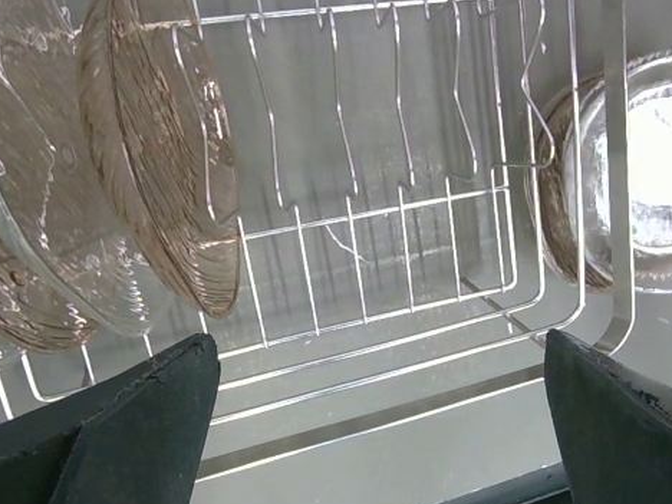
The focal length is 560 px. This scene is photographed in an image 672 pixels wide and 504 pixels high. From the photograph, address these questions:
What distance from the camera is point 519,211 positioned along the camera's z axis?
369 mm

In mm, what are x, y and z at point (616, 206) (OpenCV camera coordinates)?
(136, -22, 263)

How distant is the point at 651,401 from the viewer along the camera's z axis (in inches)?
3.55

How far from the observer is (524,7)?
13.67 inches

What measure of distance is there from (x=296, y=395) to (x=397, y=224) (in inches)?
4.88

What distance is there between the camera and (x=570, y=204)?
0.360 metres

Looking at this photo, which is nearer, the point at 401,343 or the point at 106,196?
the point at 106,196

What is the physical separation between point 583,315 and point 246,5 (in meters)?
0.302

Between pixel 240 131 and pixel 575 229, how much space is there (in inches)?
8.71

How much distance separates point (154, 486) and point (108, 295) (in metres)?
0.167

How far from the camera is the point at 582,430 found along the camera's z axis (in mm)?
115

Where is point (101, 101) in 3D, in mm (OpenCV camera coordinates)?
(-70, -45, 175)

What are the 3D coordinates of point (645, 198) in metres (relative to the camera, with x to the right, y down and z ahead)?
(0.208, -0.036, 0.363)

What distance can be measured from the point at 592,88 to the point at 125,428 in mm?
348

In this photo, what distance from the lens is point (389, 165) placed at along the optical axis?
34.2 cm

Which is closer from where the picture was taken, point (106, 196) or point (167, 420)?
point (167, 420)

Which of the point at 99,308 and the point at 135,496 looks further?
the point at 99,308

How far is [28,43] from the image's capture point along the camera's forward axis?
0.739ft

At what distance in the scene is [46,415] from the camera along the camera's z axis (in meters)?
0.094

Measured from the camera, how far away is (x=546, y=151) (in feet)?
1.170

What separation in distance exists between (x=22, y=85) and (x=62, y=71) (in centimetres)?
3.4

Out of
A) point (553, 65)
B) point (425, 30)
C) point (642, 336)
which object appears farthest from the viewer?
point (642, 336)

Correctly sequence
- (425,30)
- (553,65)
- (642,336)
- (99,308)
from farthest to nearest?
(642,336) → (553,65) → (425,30) → (99,308)
